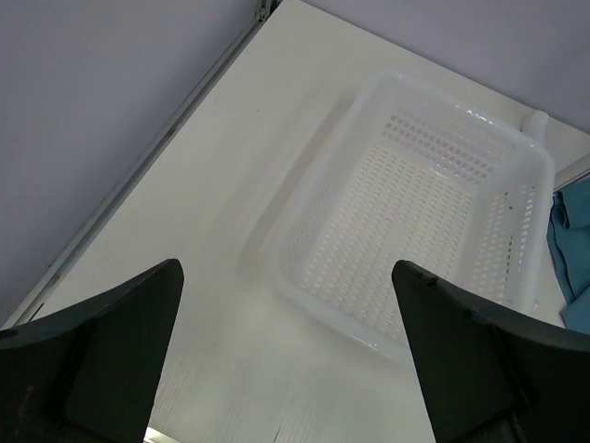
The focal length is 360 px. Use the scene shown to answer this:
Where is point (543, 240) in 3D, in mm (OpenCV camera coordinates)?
(280, 21, 403)

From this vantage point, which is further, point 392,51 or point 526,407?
point 392,51

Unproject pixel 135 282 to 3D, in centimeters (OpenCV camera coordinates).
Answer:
(-5.2, 2.0, 11.7)

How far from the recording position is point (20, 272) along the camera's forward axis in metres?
0.396

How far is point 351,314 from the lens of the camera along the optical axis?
0.432 metres

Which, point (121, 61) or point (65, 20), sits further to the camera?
point (121, 61)

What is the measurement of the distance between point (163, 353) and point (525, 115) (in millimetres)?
737

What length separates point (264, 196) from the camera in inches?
19.02

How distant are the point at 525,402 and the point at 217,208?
16.68 inches

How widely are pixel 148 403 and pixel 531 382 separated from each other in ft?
0.359

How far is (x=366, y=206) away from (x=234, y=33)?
39.1 cm

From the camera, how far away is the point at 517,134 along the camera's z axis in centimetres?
47.2

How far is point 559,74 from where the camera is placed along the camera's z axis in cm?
60.6

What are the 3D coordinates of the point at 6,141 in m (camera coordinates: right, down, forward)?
(-0.247, -0.068, 0.309)

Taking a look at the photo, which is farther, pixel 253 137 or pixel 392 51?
pixel 392 51

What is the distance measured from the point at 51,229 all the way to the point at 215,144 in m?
0.225

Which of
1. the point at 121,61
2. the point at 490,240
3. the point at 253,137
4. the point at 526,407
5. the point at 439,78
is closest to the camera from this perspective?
the point at 526,407

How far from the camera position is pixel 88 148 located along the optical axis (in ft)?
1.353

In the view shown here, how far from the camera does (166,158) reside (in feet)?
1.582

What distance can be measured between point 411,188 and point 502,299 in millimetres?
200

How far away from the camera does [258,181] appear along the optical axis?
0.492 m

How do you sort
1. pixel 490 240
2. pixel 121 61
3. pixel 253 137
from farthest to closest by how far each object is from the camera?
pixel 253 137 > pixel 490 240 > pixel 121 61

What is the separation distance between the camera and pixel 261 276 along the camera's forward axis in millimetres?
435
